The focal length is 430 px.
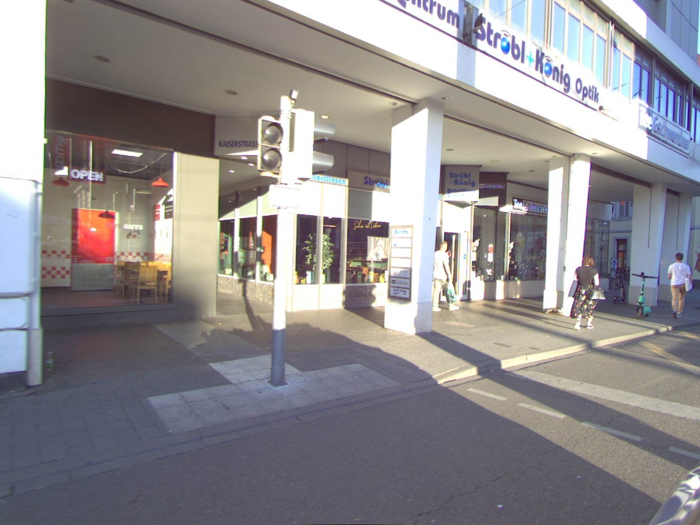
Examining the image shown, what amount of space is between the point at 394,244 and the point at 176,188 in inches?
174

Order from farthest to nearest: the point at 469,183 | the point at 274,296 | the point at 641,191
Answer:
the point at 641,191
the point at 469,183
the point at 274,296

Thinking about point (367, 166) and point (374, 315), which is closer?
point (374, 315)

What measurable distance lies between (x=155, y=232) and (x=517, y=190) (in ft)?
40.3

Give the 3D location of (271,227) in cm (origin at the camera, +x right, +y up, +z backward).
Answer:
(-232, 100, -1291)

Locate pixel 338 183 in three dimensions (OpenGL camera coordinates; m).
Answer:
(-0.28, 1.92, -11.00)

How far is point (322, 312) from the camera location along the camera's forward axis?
10038 mm

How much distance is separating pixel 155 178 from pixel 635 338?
40.7 ft

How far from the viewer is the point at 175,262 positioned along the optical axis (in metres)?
8.66

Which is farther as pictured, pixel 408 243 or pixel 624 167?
pixel 624 167

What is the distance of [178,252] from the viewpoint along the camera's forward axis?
8.68 metres

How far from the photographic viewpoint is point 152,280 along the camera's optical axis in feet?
32.0

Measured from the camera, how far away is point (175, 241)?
8675 mm

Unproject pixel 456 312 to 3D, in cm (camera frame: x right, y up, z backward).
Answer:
(273, -122, -1109)

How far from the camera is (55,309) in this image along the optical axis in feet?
24.6

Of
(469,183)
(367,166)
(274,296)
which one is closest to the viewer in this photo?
(274,296)

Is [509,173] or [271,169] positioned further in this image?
[509,173]

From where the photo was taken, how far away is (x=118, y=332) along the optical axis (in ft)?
23.5

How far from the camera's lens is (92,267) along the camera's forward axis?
11.9 metres

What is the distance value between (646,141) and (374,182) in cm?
728

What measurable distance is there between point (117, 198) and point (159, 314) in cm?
541

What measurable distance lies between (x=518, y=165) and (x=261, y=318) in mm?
9234

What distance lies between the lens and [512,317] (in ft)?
34.1
